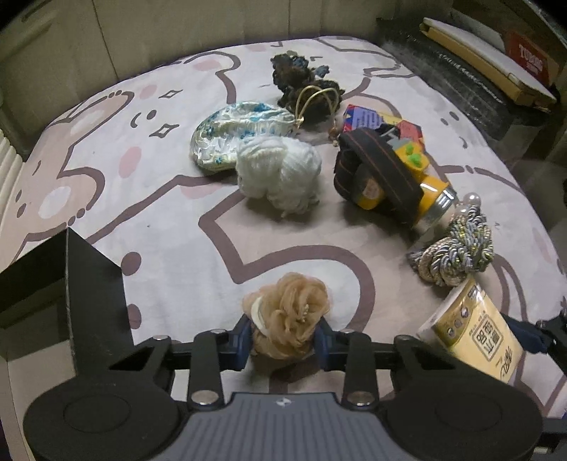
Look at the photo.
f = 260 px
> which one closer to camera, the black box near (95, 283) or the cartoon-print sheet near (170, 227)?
The black box.
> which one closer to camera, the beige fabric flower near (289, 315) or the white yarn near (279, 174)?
The beige fabric flower.
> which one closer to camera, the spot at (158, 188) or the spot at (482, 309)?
The spot at (482, 309).
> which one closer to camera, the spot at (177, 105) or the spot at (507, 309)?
The spot at (507, 309).
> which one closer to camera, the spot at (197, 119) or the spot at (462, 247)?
The spot at (462, 247).
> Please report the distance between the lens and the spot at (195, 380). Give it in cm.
6.8 centimeters.
